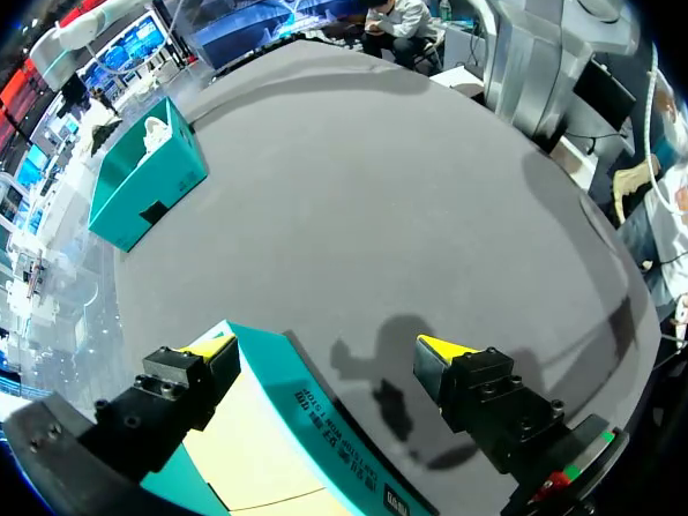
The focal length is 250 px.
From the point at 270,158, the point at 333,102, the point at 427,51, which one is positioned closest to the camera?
the point at 270,158

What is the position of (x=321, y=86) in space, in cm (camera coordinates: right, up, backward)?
(-5.8, 46.0, -53.6)

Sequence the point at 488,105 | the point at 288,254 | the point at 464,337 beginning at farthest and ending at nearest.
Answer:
the point at 488,105, the point at 288,254, the point at 464,337

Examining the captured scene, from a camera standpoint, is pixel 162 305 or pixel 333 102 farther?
pixel 333 102

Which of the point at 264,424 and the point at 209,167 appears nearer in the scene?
the point at 264,424

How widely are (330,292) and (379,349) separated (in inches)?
3.93

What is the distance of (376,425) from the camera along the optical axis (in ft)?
0.835

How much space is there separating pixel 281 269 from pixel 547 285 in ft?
1.357

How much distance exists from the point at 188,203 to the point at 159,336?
0.936 feet

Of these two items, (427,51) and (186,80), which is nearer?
(427,51)

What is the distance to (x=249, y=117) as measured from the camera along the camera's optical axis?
529 mm

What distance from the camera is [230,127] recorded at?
1.738ft

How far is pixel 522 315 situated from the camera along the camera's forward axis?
0.889ft

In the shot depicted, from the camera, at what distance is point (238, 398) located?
237 millimetres

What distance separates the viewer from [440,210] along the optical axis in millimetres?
349

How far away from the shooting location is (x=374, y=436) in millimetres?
248

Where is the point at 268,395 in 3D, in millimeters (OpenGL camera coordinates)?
(-58, -107, -162)

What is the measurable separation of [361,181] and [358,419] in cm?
35.5

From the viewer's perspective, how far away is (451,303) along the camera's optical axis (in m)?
0.298

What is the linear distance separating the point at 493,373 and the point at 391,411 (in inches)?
9.79

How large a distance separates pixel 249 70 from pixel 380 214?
839 mm

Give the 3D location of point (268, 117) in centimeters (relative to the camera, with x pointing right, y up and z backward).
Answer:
(-18.6, 34.8, -51.3)

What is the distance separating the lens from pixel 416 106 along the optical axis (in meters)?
0.449
